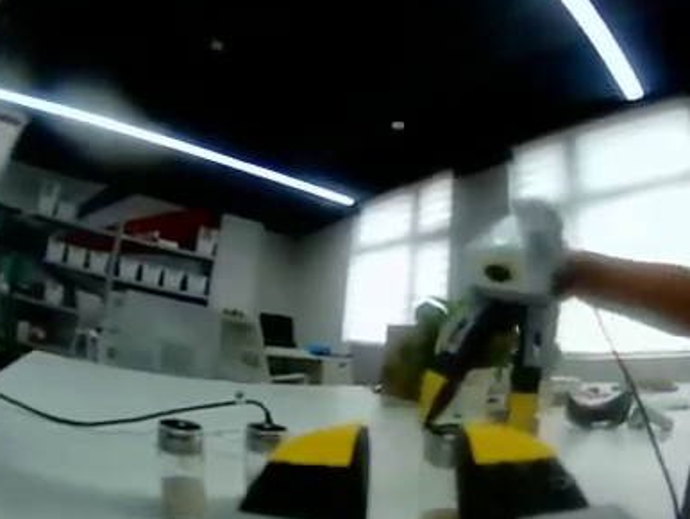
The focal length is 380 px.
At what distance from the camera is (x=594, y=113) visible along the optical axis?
7.612 feet

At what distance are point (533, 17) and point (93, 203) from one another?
5.479 m

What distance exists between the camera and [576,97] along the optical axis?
2.392 m

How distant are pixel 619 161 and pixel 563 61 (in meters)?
0.852

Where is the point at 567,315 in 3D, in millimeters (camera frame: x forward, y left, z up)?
(2269, -1550, -404)

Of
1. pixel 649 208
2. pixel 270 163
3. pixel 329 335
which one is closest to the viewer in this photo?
pixel 649 208

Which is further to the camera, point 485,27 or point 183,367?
point 485,27

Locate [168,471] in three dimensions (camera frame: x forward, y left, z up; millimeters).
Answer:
(270, 167, -185)

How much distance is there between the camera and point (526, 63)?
7.318 feet

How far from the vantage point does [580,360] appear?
205.5 centimetres

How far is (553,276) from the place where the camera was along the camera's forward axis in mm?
273

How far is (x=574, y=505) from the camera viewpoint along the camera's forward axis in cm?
5.5

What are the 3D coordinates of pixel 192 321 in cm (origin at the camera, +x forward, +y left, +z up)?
(149.9, 66.5, -25.8)

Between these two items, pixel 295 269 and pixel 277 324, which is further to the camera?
pixel 295 269

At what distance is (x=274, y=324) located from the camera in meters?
3.600

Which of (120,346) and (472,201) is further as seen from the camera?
(472,201)

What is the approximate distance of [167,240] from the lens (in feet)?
15.978

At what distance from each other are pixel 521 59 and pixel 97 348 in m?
3.618

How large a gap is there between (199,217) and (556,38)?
4.915 meters

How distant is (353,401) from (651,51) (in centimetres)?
284.2

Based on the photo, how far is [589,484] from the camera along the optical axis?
350 mm

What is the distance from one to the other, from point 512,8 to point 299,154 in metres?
2.923

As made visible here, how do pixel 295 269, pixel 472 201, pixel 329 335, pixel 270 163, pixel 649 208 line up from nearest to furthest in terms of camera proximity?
pixel 649 208, pixel 472 201, pixel 270 163, pixel 329 335, pixel 295 269
